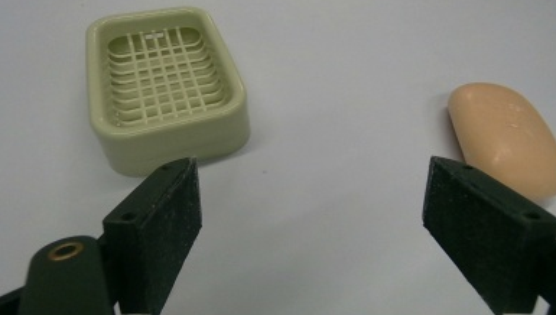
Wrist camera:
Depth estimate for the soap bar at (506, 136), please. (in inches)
7.1 in
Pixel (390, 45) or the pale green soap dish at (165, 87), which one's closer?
the pale green soap dish at (165, 87)
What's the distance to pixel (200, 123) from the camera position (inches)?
6.6 in
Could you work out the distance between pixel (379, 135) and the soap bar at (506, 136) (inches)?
2.8 in
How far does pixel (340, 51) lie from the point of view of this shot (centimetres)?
26.5 cm
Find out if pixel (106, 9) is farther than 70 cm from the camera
nope
